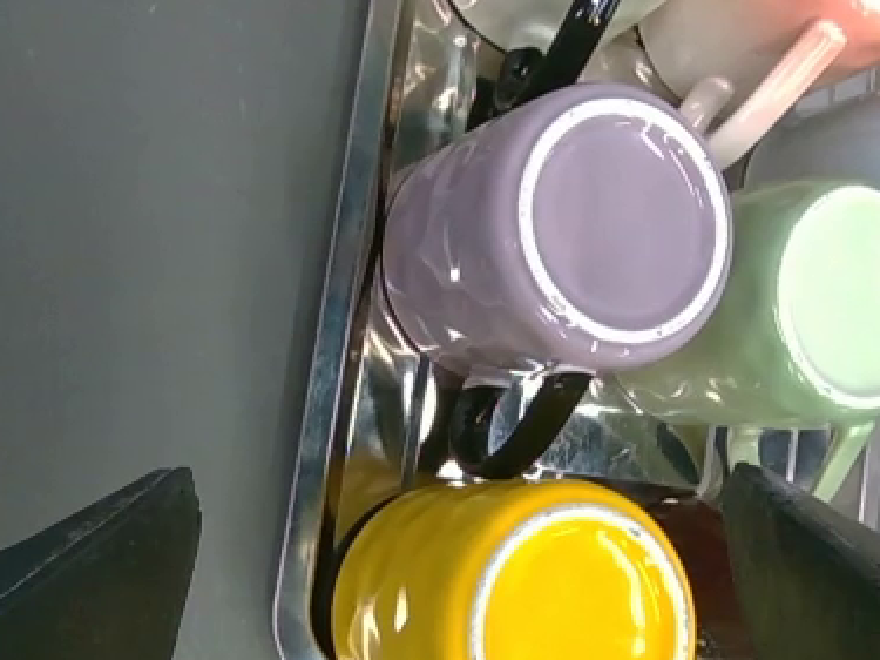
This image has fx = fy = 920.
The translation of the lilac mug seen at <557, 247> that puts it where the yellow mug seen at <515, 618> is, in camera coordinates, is 0.5 in left, 3.9 in down and 0.4 in back.
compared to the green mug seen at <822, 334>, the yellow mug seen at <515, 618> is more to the left in this shot.
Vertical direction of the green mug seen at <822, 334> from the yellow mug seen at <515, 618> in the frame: up
